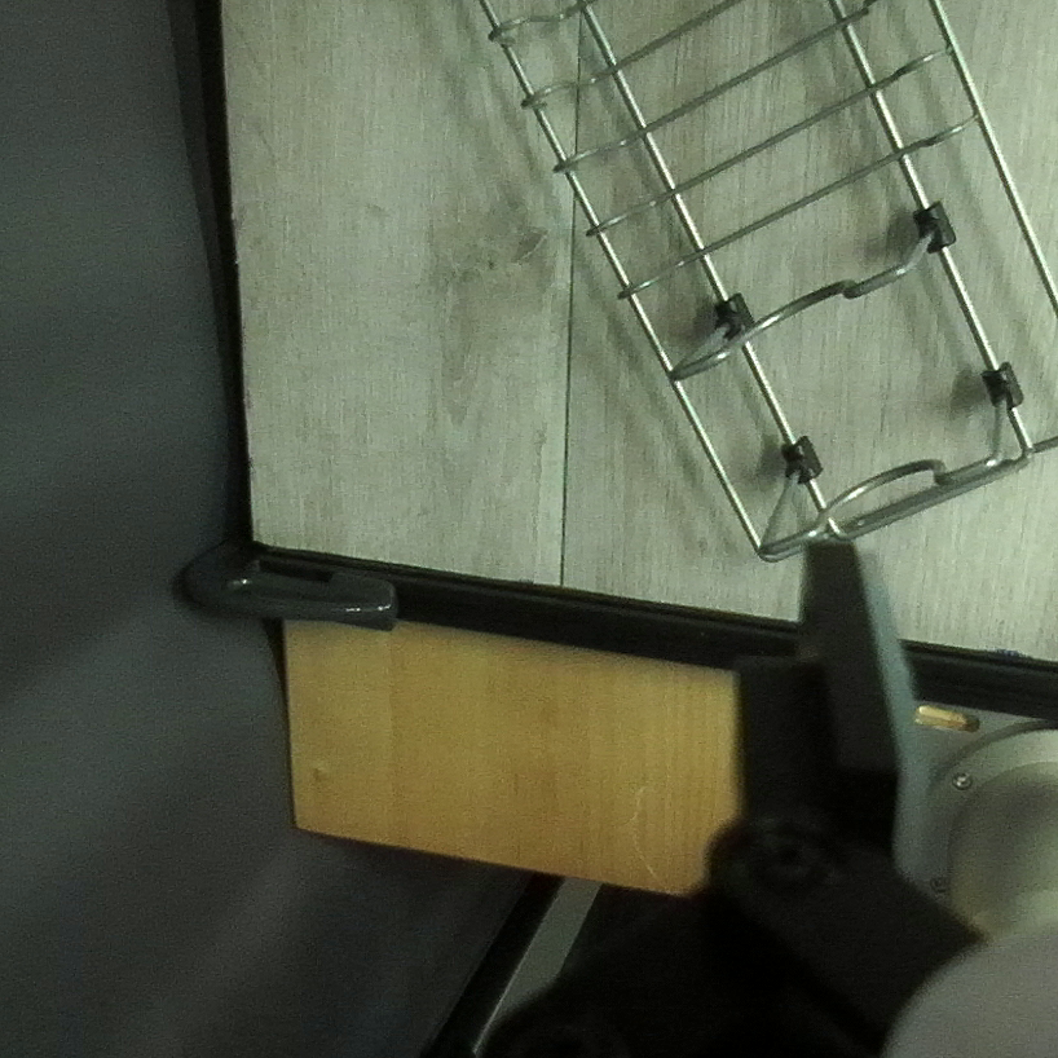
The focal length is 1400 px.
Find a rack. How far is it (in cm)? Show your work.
Location: (730, 67)
Edges: (597, 246), (974, 86)
Size in the image = √((974 - 597)² + (246 - 86)²) = 410 px
Physical size ≈ 16.5 cm
Depth = focal length · physical size / size in the image = 1400 · 16.5 / 410 = 56.3 cm
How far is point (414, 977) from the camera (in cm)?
85.5
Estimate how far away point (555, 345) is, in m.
0.61
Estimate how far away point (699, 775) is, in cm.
67.8
